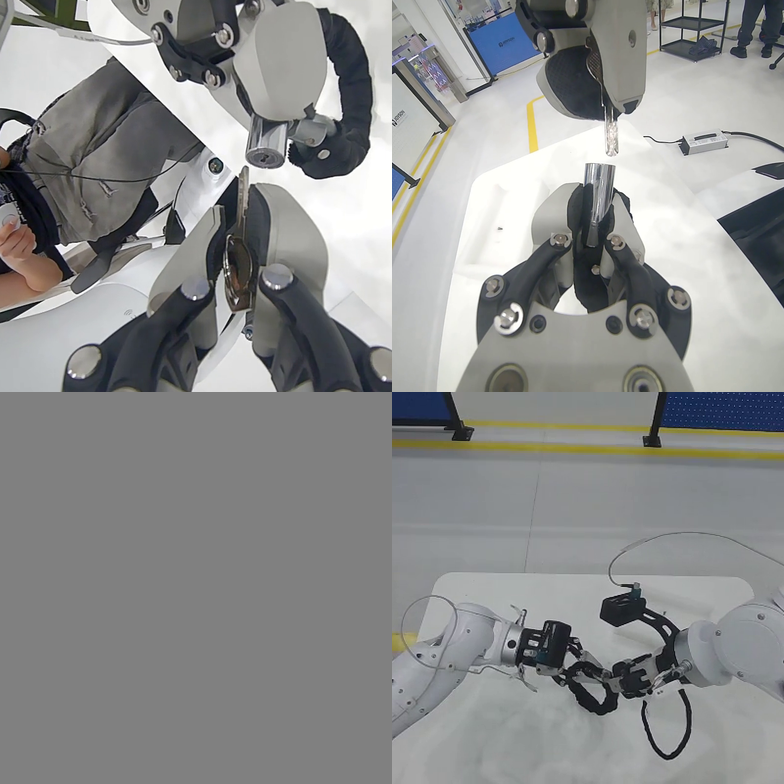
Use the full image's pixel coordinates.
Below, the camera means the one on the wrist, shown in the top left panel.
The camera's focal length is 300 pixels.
Work out how far the keyhole seen at (266, 159) is from the camera's viewpoint. Measure in m. Answer in a sentence. The keyhole seen at (266, 159) sits about 0.137m away.
Which one's further back, the surface at (146, 44) or the surface at (213, 218)? Answer in a sentence. The surface at (146, 44) is further away.
Of the surface at (196, 205) and the surface at (247, 207), which has the smaller depth? Tell me briefly. the surface at (247, 207)
At what distance from the camera does the surface at (388, 249) appear (m)? Tell me briefly. Somewhere near 0.356m.
Q: distance between the keyhole seen at (266, 159) and the surface at (196, 205) (m)? Tell me briefly. Looks like 0.805m.
